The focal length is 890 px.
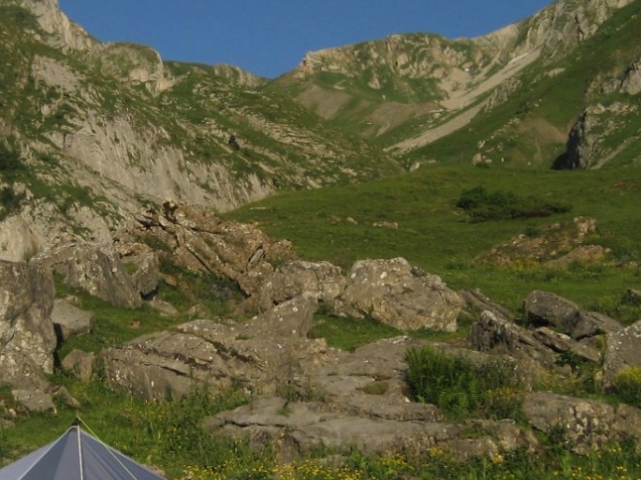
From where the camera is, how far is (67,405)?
24.7 meters

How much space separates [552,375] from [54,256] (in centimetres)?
2026

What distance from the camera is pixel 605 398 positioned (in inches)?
893

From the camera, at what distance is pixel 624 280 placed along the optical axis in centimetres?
4108

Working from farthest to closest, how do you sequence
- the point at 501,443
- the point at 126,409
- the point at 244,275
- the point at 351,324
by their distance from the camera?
the point at 244,275 > the point at 351,324 > the point at 126,409 > the point at 501,443

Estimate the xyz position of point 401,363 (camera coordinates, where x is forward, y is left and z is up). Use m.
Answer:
(24.91, -2.17, -3.45)

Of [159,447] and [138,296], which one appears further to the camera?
[138,296]

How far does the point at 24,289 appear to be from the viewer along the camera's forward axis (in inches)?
1141

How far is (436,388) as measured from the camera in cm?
2263

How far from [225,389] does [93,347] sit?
641 centimetres

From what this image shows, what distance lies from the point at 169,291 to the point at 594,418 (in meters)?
22.0

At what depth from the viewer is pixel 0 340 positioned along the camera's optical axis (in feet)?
88.9

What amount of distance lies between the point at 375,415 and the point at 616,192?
57.8m

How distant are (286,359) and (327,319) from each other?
6.82 metres

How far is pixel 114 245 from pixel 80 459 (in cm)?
2858

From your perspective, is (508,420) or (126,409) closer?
(508,420)

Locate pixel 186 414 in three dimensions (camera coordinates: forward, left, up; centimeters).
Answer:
(2314, 357, -463)

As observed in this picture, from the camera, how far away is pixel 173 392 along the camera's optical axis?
25.0 m

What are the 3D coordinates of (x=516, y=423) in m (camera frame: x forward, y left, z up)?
(20.37, -4.31, -4.14)

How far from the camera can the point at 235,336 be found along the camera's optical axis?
89.6 feet

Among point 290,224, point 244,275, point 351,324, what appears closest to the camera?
point 351,324

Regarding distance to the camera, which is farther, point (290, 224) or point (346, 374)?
point (290, 224)

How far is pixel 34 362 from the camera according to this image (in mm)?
26152
